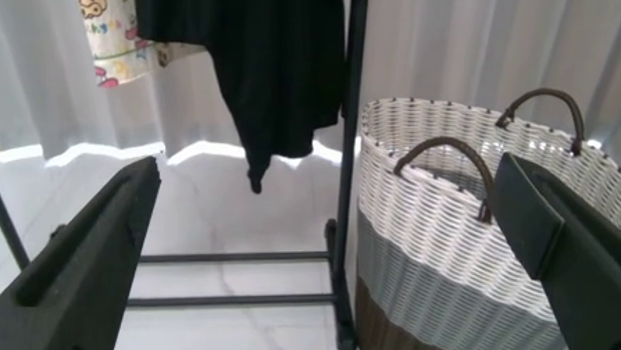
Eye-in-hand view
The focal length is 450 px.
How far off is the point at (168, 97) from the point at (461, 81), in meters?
1.01 metres

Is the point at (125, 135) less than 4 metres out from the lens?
Yes

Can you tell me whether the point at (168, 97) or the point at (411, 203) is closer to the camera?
The point at (411, 203)

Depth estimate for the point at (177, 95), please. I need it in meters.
1.49 metres

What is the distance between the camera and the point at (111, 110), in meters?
1.54 metres

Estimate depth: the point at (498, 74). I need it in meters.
1.59 metres

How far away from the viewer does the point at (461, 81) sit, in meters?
1.60 metres

